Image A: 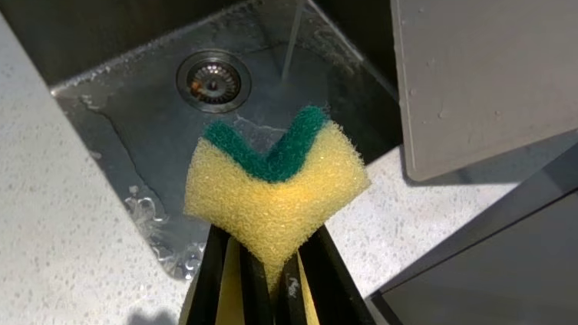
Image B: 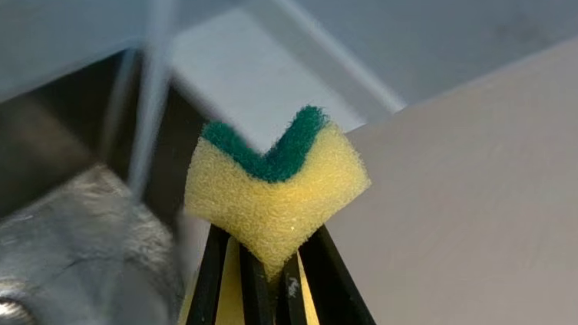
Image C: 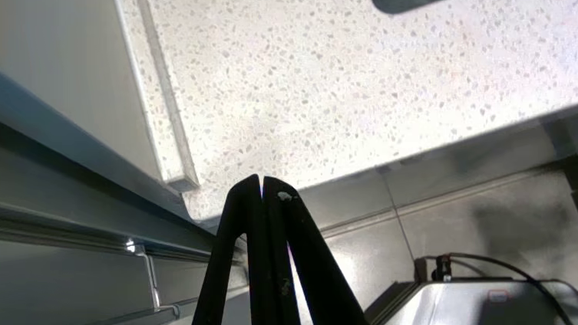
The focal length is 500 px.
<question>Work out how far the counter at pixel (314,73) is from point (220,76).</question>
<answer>0.067 m</answer>
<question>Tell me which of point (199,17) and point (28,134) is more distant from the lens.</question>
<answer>point (199,17)</answer>
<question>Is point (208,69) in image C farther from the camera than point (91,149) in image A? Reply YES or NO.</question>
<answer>NO</answer>
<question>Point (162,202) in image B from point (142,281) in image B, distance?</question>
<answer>0.110 m</answer>
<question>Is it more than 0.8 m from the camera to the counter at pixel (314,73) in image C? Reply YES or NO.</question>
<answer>NO</answer>
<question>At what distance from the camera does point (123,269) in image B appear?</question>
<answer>0.632 m</answer>
